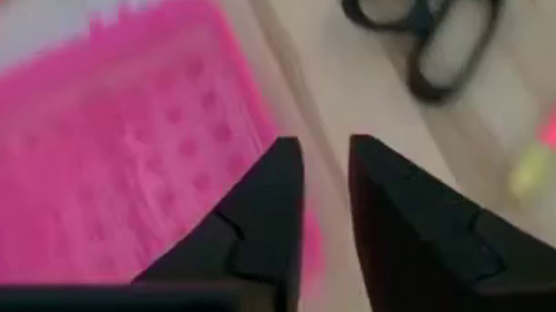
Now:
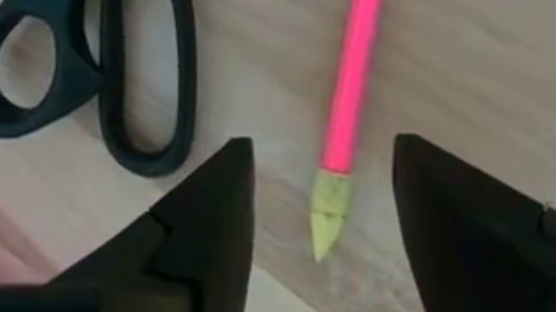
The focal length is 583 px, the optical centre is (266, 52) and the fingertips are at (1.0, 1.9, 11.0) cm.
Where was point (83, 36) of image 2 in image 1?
[428, 1]
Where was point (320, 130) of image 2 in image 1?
[541, 123]
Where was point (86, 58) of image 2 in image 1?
[425, 12]
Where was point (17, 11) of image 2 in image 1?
out of view
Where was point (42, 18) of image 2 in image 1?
out of view
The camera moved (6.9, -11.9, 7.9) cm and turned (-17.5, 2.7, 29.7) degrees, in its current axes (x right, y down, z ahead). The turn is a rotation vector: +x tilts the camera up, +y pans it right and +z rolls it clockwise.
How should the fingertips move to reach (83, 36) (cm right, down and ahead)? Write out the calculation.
In image 1: (428, 1)
Lens distortion: small
Corrected for the turn = (428, 1) rotated by (17.5, -2.7, -29.7) degrees = (316, -256)
Parallax in y = -256 − 36 = -292 px
Pixels from centre = -256 − 52 = -308 px
Depth = (focal length × move down − pixels from centre × move ahead) / parallax = (583 × (-11.9) − (-308) × 7.9) / (-292) = (-6937.7 − (-2433.2)) / (-292) = -4504.5 / (-292) = 15.4 cm
Right of the camera = (x − centre x) × depth / focal length = (83 − 266) × 15.4 / 583 = -4.8 cm
Down from the camera = (y − centre y) × depth / focal length = (36 − 52) × 15.4 / 583 = -0.4 cm
Offset = (right, down, depth) − fingertips = (-4.8, -0.4, 15.4) − (1.0, 1.9, 11.0) = (-5.8, -2.3, 4.4) cm
Would closing now pinch that exact spot? no
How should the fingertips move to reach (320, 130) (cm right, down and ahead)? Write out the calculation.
In image 1: (541, 123)
Lens distortion: small
Corrected for the turn = (541, 123) rotated by (17.5, -2.7, -29.7) degrees = (474, -192)
Parallax in y = -192 − 130 = -322 px
Pixels from centre = -192 − 52 = -244 px
Depth = (focal length × move down − pixels from centre × move ahead) / parallax = (583 × (-11.9) − (-244) × 7.9) / (-322) = (-6937.7 − (-1927.6)) / (-322) = -5010.1 / (-322) = 15.6 cm
Right of the camera = (x − centre x) × depth / focal length = (320 − 266) × 15.6 / 583 = 1.4 cm
Down from the camera = (y − centre y) × depth / focal length = (130 − 52) × 15.6 / 583 = 2.1 cm
Offset = (right, down, depth) − fingertips = (1.4, 2.1, 15.6) − (1.0, 1.9, 11.0) = (0.4, 0.2, 4.6) cm
Would closing now pinch that exact spot? no
